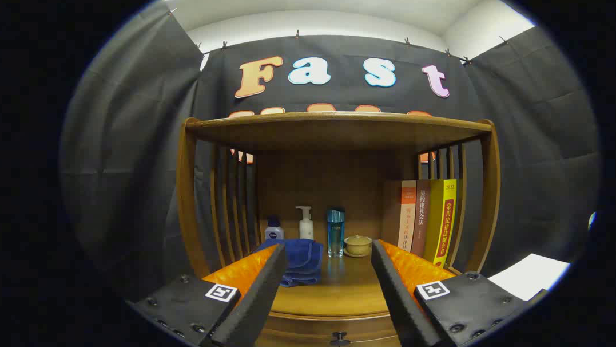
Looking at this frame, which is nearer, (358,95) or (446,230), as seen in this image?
(446,230)

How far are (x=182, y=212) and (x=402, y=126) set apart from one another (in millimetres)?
425

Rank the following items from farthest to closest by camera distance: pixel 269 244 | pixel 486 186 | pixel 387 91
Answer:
pixel 387 91 → pixel 269 244 → pixel 486 186

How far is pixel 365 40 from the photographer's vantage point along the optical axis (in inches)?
34.56

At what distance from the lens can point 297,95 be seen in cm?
90.8

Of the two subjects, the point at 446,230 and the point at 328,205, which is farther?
the point at 328,205

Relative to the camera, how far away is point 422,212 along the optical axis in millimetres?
406

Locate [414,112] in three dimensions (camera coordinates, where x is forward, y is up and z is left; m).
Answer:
(0.821, 0.371, -0.552)

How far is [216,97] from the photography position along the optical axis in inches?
38.52

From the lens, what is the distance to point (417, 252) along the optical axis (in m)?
0.40

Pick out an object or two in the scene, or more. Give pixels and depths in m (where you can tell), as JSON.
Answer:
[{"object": "small lidded yellow pot", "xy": [357, 245], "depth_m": 0.504}, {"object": "white pump bottle", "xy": [305, 222], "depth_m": 0.579}, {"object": "folded blue towel", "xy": [302, 261], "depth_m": 0.407}, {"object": "blue glass bottle", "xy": [335, 232]}, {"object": "small blue-capped bottle", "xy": [274, 229], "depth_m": 0.583}, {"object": "wooden shelf", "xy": [337, 126], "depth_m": 0.303}]

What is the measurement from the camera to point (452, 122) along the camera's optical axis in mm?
238

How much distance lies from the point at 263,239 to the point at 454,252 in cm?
59.8

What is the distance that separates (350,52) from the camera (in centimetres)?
88.3

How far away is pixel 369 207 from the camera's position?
1.958 feet

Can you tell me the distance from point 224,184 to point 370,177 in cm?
44.9

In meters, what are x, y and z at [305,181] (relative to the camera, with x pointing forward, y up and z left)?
(0.625, -0.030, 0.008)

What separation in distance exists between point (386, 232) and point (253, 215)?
17.34 inches
